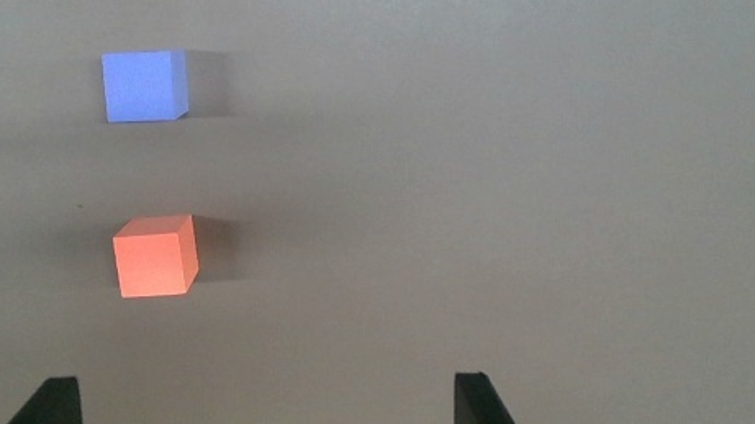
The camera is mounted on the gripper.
(1) Which half of the photo, left or right, would you crop off to keep the blue block seen at column 144, row 82?
Solution: Right.
(2) Suppose a fan blew on the orange block seen at column 154, row 249 from the side that faces the centre of the picture. Which way would it get pushed, left or right?
Solution: Left.
